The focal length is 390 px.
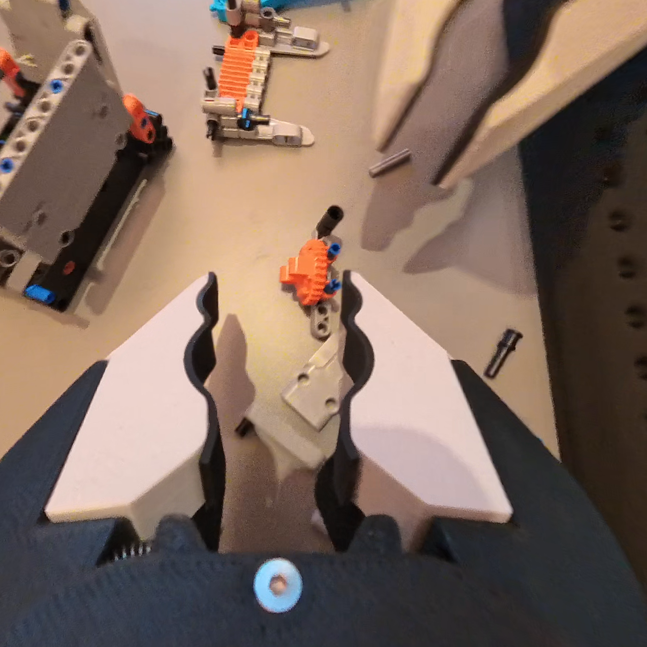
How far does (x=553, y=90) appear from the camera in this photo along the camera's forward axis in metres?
0.110

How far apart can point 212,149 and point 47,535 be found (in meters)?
0.190

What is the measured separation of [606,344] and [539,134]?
0.105m

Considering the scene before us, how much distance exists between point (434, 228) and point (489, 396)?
130 mm

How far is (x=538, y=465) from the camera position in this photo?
0.074 m

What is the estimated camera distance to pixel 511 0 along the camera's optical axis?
222 mm

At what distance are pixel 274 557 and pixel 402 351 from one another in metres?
0.058

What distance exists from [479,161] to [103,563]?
5.49 inches

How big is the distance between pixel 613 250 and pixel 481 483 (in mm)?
161

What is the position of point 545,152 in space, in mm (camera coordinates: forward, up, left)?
(198, 83, -105)

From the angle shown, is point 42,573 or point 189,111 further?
point 189,111

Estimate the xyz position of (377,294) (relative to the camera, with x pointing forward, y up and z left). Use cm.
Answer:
(12.0, 0.9, -1.5)

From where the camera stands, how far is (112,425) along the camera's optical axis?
7.1 centimetres

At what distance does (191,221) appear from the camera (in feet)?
0.618

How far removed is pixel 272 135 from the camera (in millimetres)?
195

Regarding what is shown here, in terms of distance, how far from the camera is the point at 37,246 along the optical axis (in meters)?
0.131

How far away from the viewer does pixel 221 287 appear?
18.3 cm

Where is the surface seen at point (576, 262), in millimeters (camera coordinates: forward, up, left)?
(185, 27, -110)

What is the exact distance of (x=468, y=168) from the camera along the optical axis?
5.14 inches
